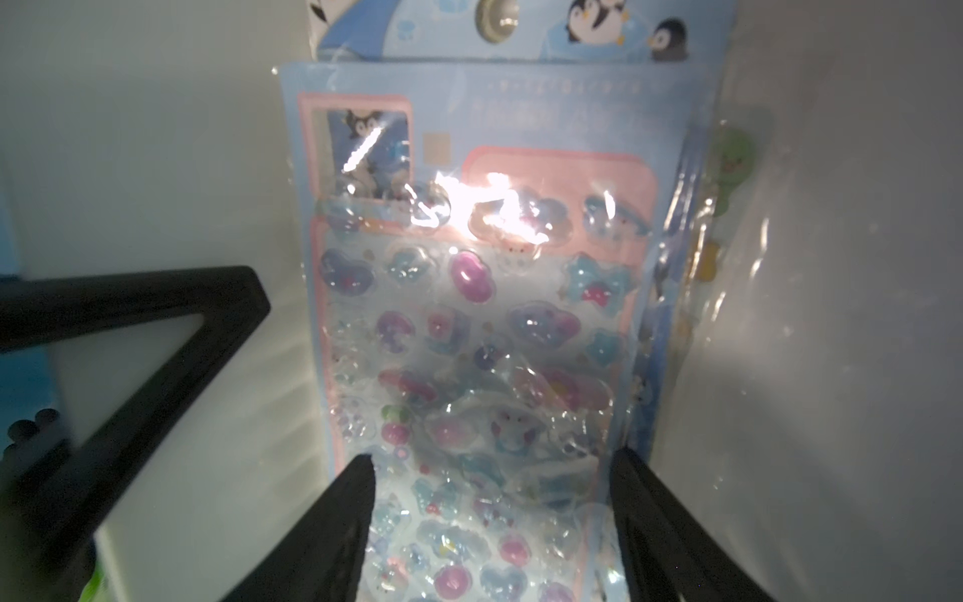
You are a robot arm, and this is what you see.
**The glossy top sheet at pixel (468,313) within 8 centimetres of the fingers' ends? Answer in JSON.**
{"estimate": true}

